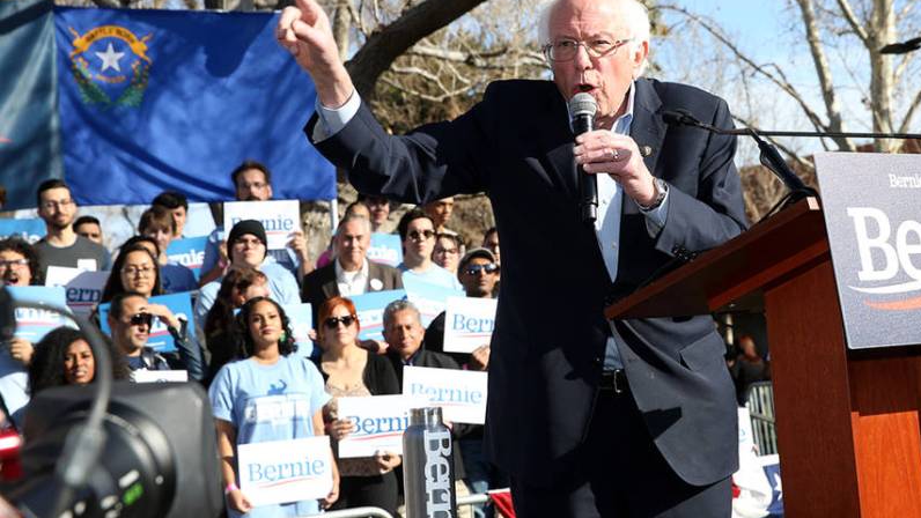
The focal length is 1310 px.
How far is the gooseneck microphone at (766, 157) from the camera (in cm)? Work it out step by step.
Edges: (673, 109), (816, 197)
True span across the view ≈ 38.3 cm
Apparent span = √((816 − 673)² + (197 − 109)²) = 168 px
Depth = focal length × true span ÷ apparent span = 1310 × 38.3 ÷ 168 = 298.6 cm
